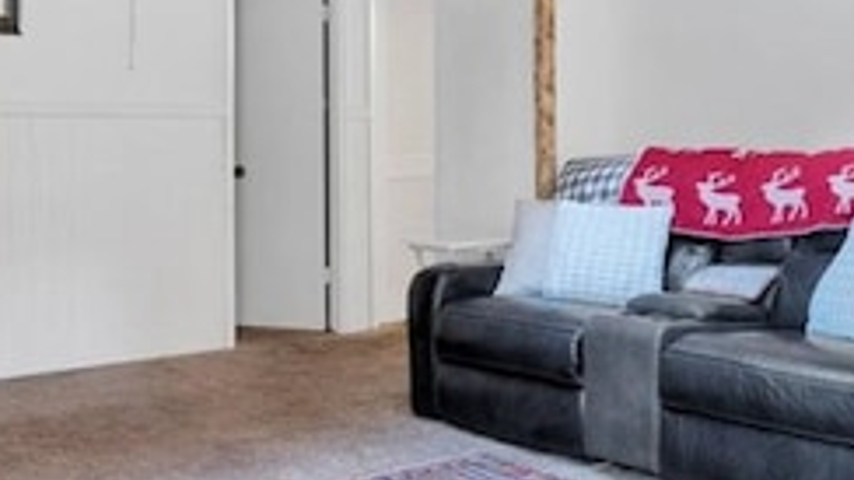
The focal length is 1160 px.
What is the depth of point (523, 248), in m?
4.16
